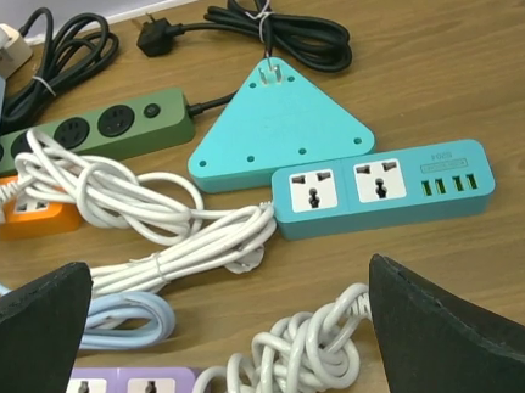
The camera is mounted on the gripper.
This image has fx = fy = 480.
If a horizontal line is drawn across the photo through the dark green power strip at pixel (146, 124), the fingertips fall below it.
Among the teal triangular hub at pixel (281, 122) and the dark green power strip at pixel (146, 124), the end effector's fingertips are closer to the teal triangular hub.
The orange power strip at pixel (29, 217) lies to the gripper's left.
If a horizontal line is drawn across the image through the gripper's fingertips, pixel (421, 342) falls below it.
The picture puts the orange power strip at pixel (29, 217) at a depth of 41 cm.
